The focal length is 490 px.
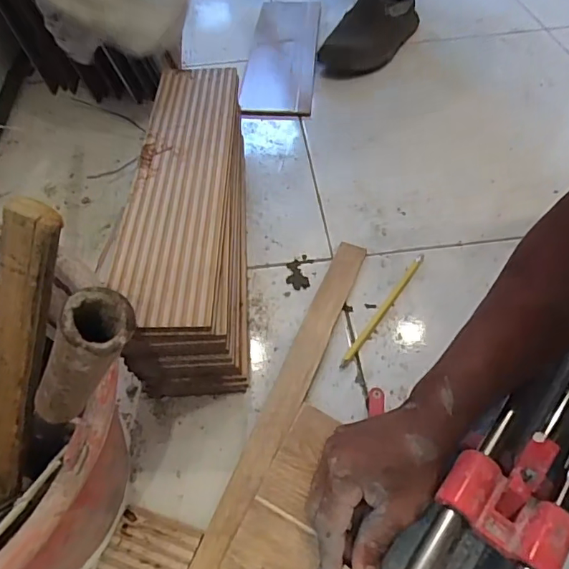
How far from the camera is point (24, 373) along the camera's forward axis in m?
0.268

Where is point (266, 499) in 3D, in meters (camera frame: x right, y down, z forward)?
(-0.016, 0.183, 0.430)

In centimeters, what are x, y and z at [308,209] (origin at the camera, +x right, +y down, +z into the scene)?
(3.3, -10.3, 67.3)

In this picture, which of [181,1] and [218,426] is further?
[181,1]

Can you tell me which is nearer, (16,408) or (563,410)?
(16,408)

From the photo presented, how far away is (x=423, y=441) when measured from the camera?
0.381 metres

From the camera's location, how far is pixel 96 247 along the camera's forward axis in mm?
637

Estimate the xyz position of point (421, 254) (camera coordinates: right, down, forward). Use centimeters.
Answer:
(16.8, -3.8, 61.0)

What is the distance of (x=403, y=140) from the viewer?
75.9cm

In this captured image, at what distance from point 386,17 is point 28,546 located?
953 mm

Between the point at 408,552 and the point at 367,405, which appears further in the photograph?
the point at 367,405

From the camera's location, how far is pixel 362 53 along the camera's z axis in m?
0.861

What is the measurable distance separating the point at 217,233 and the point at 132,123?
416mm

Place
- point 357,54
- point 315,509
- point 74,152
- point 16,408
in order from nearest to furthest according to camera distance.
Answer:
point 16,408
point 315,509
point 74,152
point 357,54

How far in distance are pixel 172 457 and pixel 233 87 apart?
1.464ft

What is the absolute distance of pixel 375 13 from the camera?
87.6 centimetres

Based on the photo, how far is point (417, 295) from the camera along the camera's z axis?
1.883ft

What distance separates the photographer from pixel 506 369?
38.5 centimetres

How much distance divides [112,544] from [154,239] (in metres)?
0.268

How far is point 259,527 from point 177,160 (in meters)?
0.368

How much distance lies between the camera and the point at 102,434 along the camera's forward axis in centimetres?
29.3

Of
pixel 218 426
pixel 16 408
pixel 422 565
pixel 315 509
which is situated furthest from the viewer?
pixel 218 426

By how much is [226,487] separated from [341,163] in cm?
49.8
